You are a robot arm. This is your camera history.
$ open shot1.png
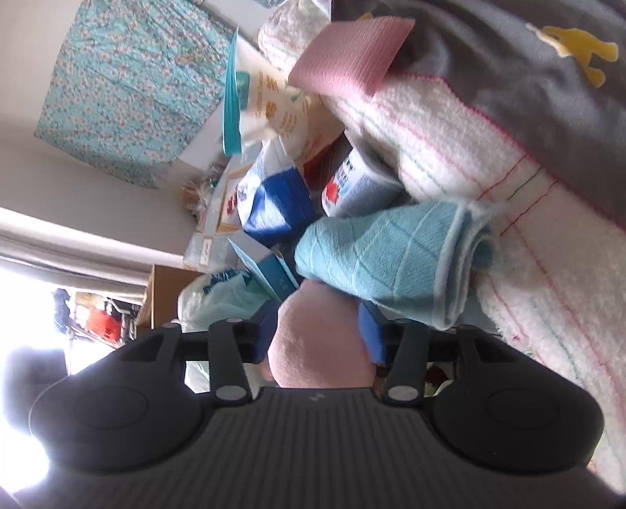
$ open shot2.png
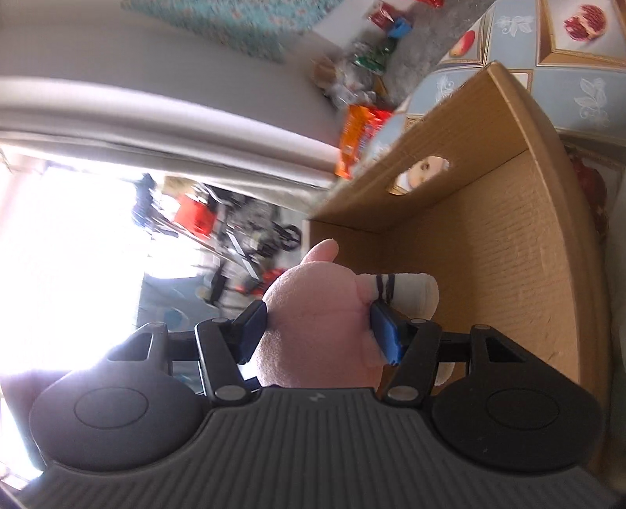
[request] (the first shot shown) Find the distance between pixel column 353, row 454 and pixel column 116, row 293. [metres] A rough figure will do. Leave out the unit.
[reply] 2.1
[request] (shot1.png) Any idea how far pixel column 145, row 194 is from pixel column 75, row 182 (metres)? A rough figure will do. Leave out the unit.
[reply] 0.6
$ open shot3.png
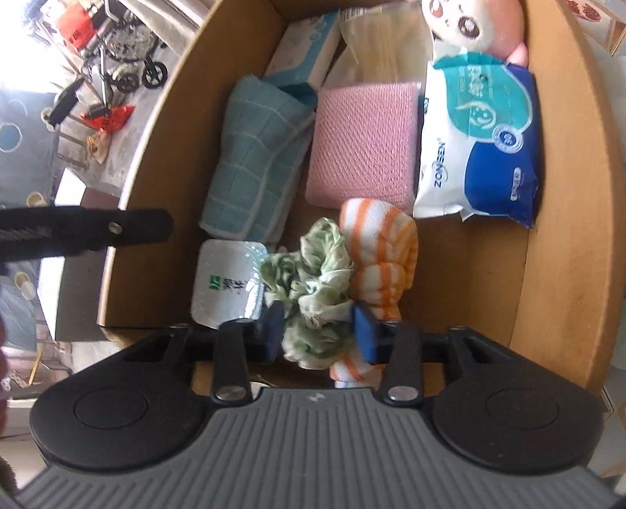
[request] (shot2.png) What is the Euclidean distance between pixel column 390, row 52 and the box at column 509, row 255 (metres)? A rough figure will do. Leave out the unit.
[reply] 1.5
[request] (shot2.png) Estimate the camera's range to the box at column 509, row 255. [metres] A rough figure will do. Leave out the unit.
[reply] 0.2
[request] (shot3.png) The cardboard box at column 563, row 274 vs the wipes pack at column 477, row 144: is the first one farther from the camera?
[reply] no
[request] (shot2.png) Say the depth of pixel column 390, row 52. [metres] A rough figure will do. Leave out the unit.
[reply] 1.3
